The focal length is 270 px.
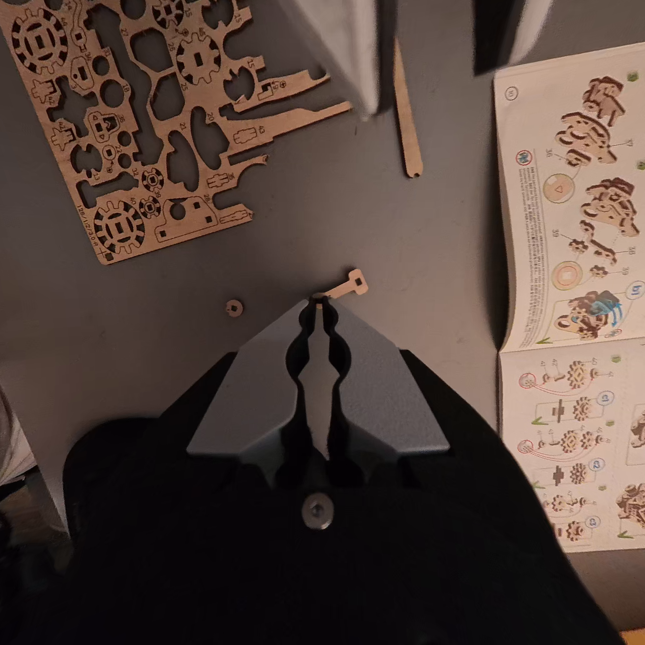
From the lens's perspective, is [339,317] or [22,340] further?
[22,340]

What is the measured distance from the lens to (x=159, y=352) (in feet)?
0.58

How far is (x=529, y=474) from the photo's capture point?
181 mm

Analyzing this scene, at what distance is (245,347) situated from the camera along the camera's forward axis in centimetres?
9.8

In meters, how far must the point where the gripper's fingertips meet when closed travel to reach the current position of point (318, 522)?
0.11

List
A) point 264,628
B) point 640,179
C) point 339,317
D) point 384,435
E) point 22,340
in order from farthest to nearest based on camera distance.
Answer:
point 22,340 → point 640,179 → point 339,317 → point 384,435 → point 264,628

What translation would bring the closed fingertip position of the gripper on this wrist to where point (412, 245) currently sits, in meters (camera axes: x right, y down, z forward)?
(0.054, -0.032, 0.004)

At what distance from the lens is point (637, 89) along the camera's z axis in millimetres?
134

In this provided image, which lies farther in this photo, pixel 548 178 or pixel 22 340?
pixel 22 340

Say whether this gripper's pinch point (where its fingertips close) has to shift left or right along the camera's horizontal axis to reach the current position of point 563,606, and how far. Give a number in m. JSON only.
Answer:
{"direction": "right", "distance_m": 0.039}

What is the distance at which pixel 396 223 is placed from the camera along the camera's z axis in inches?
6.13

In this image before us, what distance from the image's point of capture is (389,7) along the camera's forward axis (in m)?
0.03

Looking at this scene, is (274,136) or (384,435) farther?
(274,136)

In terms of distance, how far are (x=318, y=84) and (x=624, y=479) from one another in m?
0.31

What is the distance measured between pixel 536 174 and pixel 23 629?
1.87 metres

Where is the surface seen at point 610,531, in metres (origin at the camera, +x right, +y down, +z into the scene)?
(0.199, 0.144, 0.187)

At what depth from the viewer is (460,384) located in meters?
0.17

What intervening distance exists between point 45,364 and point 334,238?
0.21m

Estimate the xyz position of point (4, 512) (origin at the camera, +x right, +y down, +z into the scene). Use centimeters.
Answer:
(-131.6, 78.4, 111.9)

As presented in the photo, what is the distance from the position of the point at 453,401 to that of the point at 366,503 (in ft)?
0.13

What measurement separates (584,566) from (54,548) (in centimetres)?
177.8

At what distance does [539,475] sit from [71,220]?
0.34 metres

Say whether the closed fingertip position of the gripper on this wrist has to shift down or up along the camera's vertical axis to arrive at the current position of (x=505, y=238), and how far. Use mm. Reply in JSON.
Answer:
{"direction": "up", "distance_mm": 35}

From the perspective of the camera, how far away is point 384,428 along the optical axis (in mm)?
69

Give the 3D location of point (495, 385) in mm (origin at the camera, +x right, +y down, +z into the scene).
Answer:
(110, 40, 172)

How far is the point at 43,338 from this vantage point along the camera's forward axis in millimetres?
178

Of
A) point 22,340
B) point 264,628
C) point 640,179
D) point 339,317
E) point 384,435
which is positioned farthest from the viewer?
point 22,340
